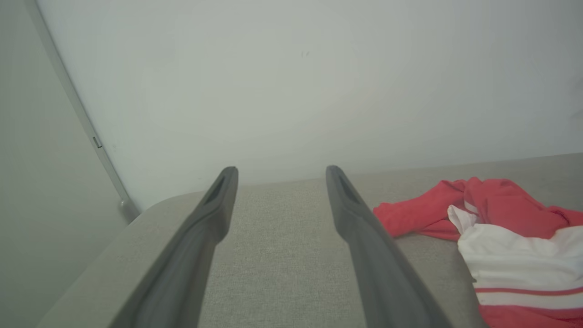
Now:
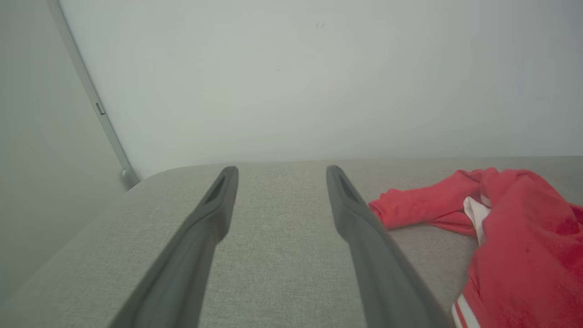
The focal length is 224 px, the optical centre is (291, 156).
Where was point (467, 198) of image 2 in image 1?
[450, 206]
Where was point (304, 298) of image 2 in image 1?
[312, 312]
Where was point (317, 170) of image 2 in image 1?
[314, 189]
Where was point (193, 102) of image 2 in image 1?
[189, 131]
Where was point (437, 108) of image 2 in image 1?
[419, 121]
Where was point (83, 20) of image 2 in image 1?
[79, 60]
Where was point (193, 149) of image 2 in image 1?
[190, 175]
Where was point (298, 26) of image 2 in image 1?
[285, 56]
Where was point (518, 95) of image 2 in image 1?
[491, 103]
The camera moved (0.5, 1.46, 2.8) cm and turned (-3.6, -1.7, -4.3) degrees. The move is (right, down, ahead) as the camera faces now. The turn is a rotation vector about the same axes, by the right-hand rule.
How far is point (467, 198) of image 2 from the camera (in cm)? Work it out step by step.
Same point in image 1: (450, 206)
Lens distortion: small
With the camera's turn undone = (450, 206) rotated by (3.6, 1.7, 4.3) degrees = (454, 204)
Disparity in x = 454 - 467 = -13 px
Pixels from centre = 454 - 291 = 163 px
Depth = (focal length * move right - pixels from centre * move ahead) / disparity = (224 * 0.5 - 163 * 2.8) / (-13) = (112 - 456.4) / (-13) = -344.4 / (-13) = 26.5 cm
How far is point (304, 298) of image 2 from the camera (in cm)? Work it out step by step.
Same point in image 1: (312, 312)
Lens distortion: small
With the camera's turn undone = (312, 312) rotated by (3.6, 1.7, 4.3) degrees = (307, 294)
Disparity in y = 294 - 298 = -4 px, too small to triangulate
Depth: about 20.4 cm
